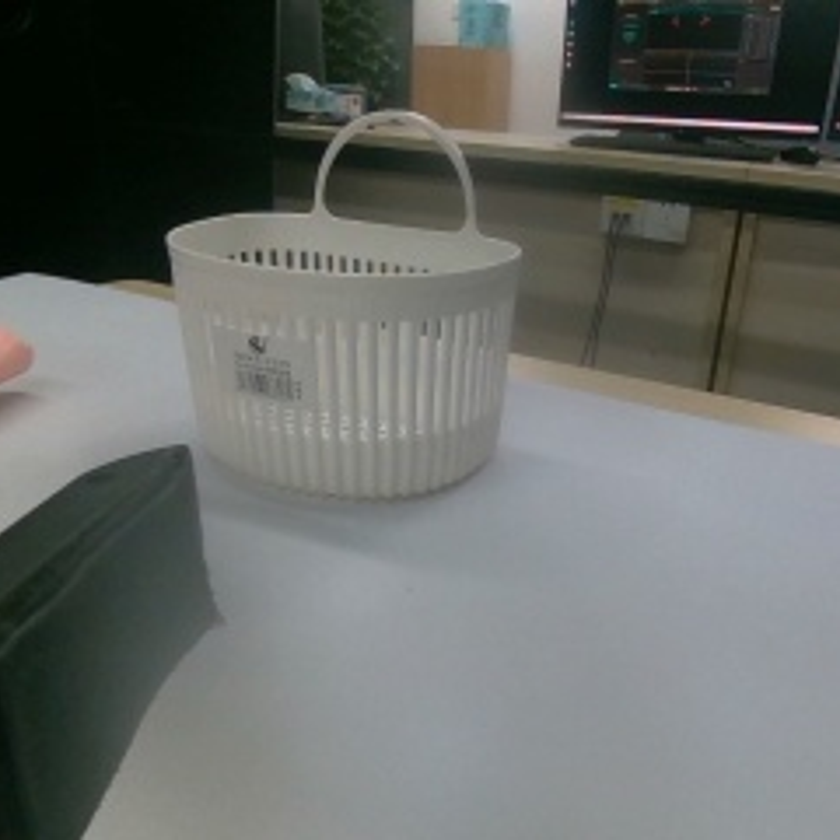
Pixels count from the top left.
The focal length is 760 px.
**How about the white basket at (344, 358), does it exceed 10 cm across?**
yes

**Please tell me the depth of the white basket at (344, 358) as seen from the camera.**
297 mm

